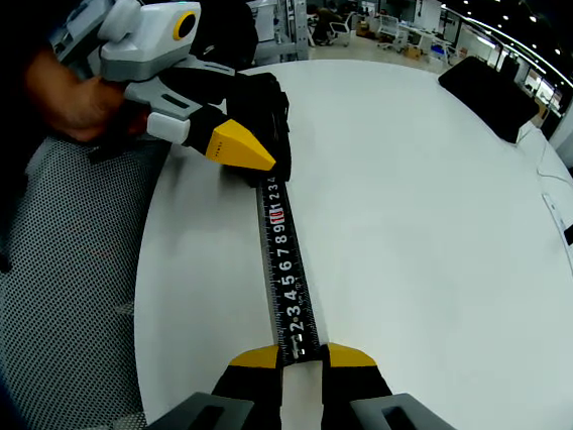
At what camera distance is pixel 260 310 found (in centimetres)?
13.7

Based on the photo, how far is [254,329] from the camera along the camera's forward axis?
13.0 cm

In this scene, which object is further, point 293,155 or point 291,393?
point 293,155

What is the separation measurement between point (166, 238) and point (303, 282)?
0.453 feet

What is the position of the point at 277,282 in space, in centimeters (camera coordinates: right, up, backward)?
(-0.5, -3.9, -11.9)

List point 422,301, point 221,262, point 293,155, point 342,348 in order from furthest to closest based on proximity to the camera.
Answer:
point 293,155 > point 221,262 > point 422,301 > point 342,348

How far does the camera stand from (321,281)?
0.471 feet

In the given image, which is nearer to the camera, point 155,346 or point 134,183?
point 155,346

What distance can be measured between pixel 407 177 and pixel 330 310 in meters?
0.147

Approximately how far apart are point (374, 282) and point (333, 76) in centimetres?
35.8

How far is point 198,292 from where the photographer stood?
0.487 ft

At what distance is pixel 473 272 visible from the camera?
127 millimetres

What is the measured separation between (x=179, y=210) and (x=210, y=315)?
109 mm

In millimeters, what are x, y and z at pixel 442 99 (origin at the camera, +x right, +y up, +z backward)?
(285, 233, -283)

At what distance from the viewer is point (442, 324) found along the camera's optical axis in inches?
4.40

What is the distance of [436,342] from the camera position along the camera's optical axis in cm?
10.6

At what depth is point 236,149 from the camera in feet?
0.484

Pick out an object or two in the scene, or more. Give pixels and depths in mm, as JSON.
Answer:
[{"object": "blade", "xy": [282, 271], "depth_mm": 123}, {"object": "case", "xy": [265, 119], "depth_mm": 161}]
